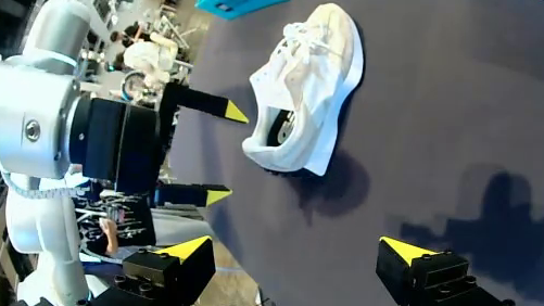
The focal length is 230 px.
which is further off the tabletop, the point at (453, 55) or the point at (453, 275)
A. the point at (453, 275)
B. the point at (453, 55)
A. the point at (453, 275)
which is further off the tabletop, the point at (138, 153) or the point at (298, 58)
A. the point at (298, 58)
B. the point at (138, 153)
B. the point at (138, 153)
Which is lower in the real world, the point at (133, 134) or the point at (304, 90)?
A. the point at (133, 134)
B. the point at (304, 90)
B. the point at (304, 90)
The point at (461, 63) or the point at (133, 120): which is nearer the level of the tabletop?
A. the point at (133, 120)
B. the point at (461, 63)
B. the point at (461, 63)
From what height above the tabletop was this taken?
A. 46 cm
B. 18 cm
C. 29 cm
C. 29 cm
